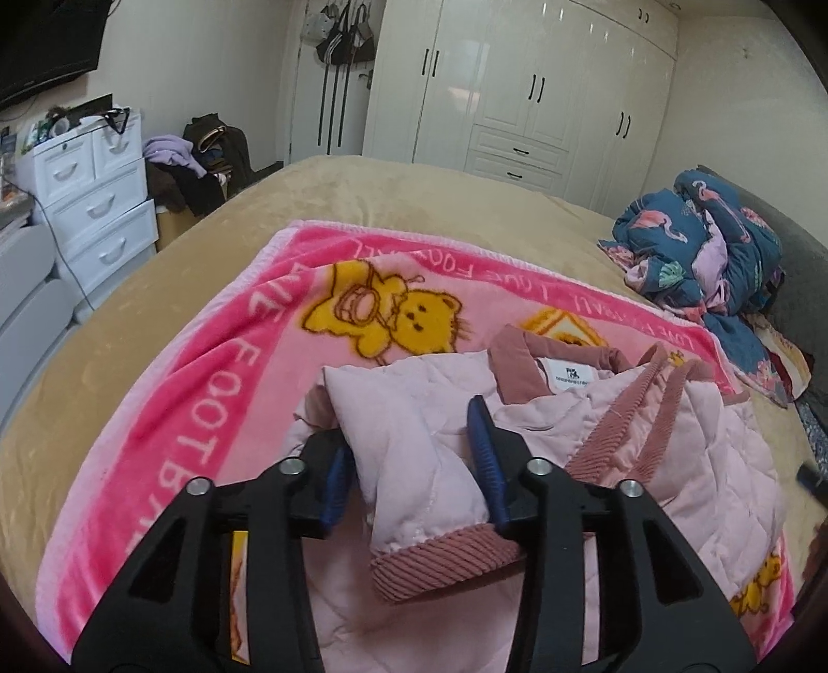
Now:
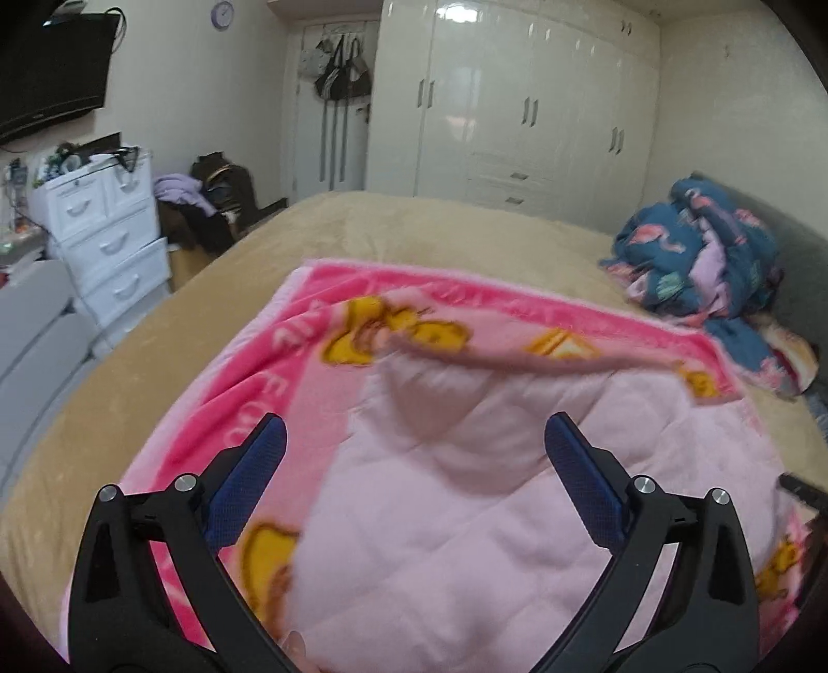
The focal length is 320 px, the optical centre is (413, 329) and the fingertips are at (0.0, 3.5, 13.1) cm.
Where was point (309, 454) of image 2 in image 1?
[280, 429]
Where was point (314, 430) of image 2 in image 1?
[287, 404]
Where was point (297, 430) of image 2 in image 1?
[269, 403]
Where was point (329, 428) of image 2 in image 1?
[303, 402]
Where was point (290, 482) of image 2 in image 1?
[256, 458]
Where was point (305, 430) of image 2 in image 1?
[277, 403]
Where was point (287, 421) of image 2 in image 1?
[259, 393]
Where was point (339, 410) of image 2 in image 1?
[315, 382]
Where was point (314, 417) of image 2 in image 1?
[288, 389]
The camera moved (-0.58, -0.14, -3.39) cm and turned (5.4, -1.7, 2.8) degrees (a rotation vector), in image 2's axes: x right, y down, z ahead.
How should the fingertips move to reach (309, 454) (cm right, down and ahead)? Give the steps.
Match in image 1: (280, 429)
Lens distortion: too large to triangulate
Depth ≈ 30.5 cm
Right of the camera ≈ -11.0 cm
Down from the camera ≈ 13.1 cm
From the fingertips = (right, down, depth) − fingertips = (-11.0, 13.1, 30.5) − (0.0, 3.5, 13.1) = (-11.0, 9.6, 17.4) cm
If I closed now, would that point be between the fingertips? no
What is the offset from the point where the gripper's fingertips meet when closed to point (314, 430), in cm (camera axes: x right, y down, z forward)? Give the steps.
Match in image 1: (287, 404)
Lens distortion: too large to triangulate
Depth ≈ 33.0 cm
Right of the camera ≈ -11.0 cm
Down from the camera ≈ 11.3 cm
From the fingertips = (right, down, depth) − fingertips = (-11.0, 11.3, 33.0) − (0.0, 3.5, 13.1) = (-11.0, 7.8, 19.9) cm
If I closed now, would that point be between the fingertips? no
